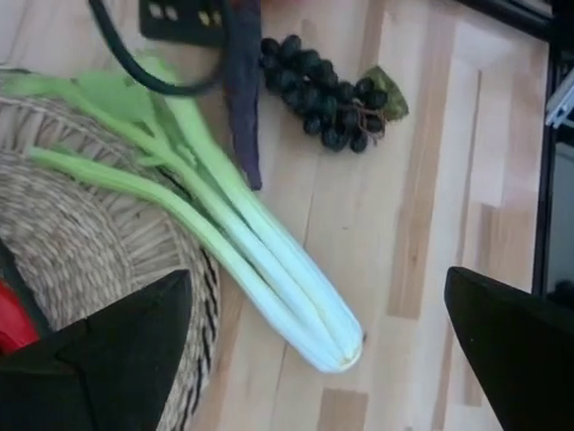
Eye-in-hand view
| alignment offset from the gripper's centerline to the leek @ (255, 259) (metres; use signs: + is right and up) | -0.033, -0.081 |
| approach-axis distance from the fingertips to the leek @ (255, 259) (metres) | 0.186 |
